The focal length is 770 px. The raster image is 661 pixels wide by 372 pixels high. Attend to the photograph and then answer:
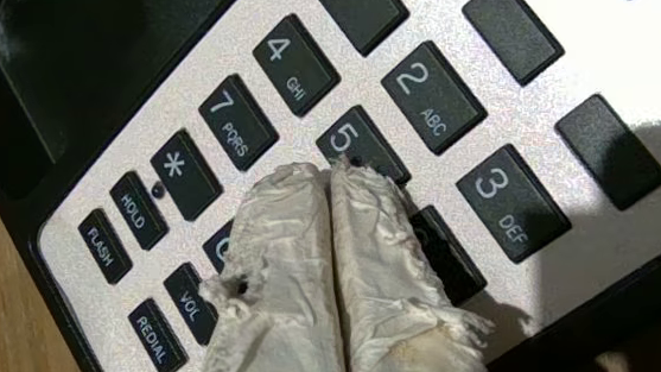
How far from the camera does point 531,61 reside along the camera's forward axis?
0.372ft

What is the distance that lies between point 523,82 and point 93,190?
0.089m

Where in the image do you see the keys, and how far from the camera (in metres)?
[361,0], 0.125 metres

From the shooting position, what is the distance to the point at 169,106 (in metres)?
0.145

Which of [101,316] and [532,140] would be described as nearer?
[532,140]

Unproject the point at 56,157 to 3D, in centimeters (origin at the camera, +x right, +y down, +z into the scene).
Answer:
(-6.5, -0.7, 17.6)

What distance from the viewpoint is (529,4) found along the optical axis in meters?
0.115

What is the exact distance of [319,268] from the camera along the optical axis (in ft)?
0.320

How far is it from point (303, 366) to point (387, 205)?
34 millimetres

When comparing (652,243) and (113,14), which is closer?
(652,243)

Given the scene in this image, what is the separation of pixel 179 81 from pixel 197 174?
18mm

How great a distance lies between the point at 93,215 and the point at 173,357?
3.4 cm

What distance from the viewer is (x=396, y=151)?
124 mm

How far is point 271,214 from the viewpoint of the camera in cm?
10.7

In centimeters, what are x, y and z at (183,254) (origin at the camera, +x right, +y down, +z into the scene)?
(-2.9, 1.3, 14.4)

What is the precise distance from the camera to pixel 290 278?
9.5 centimetres

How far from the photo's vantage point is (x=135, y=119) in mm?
150
